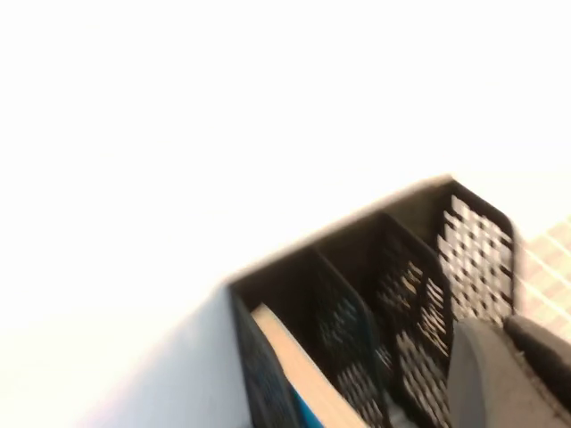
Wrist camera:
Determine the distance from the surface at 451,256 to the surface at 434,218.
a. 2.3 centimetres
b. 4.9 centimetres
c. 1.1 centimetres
b. 4.9 centimetres
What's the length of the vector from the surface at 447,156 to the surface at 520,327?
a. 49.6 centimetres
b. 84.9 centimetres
a. 49.6 centimetres
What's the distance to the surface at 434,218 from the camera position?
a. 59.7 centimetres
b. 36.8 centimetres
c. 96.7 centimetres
a. 59.7 centimetres
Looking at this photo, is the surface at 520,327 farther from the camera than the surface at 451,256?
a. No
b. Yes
a. No
